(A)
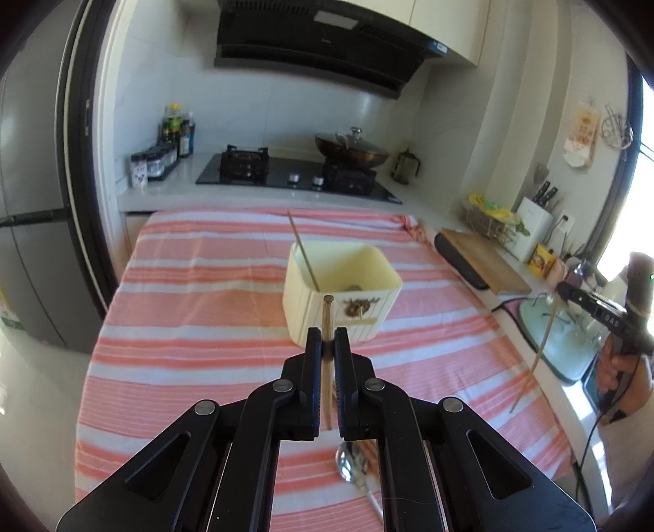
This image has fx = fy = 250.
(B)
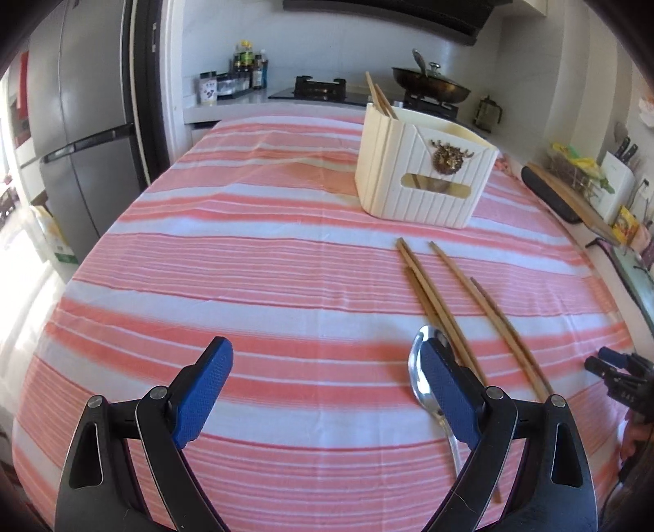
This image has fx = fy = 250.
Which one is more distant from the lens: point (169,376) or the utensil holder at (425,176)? the utensil holder at (425,176)
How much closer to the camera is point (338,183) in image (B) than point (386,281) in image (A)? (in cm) 5.6 centimetres
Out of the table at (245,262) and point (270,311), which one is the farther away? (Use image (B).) the table at (245,262)
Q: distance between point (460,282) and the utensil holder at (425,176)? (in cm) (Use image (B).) 12.4 centimetres
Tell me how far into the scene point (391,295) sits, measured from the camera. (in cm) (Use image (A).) 37.1 centimetres
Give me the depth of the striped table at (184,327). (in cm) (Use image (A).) 35.9 centimetres
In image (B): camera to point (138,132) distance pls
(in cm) 53.4 centimetres
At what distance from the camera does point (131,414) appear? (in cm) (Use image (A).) 22.2 centimetres
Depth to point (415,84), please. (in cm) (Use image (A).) 103.8 centimetres
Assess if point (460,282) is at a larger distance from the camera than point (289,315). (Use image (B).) yes
